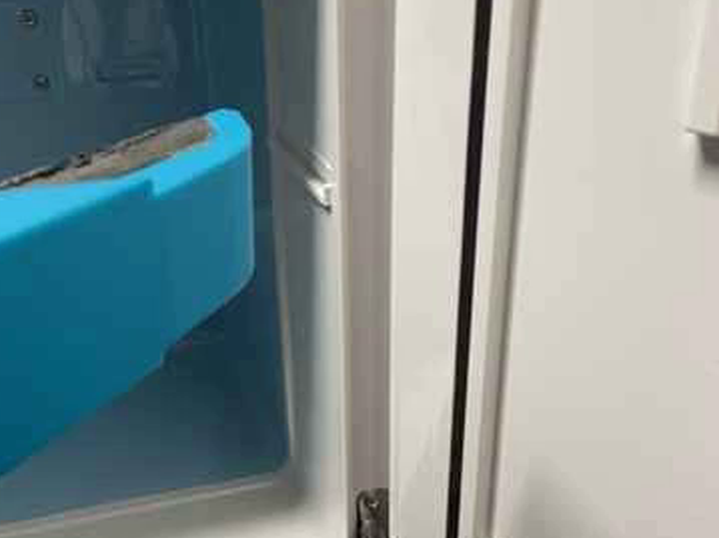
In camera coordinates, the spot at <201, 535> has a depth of 0.357 meters.
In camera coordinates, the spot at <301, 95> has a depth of 0.280 meters.
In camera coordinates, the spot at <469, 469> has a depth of 0.265 meters.
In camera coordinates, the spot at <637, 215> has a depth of 0.205 meters.
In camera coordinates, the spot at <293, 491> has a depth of 0.377 meters.
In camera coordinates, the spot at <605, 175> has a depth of 0.208 meters.
